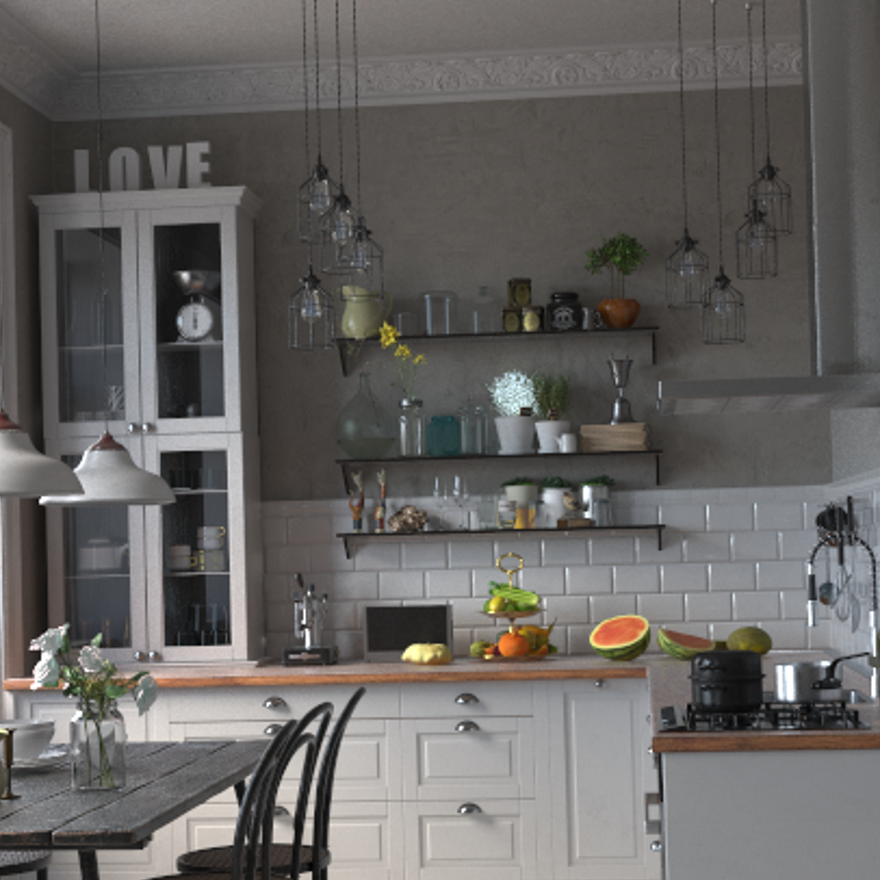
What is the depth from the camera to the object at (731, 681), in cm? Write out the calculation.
Edge pixels: (690, 681), (762, 681)
Real size across the line of sight ≈ 17.5 cm
Size in the image = 762 - 690 = 72 px
Focal length ≈ 1920 px
Depth = focal length × real size / size in the image = 1920 × 17.5 / 72 = 466.7 cm
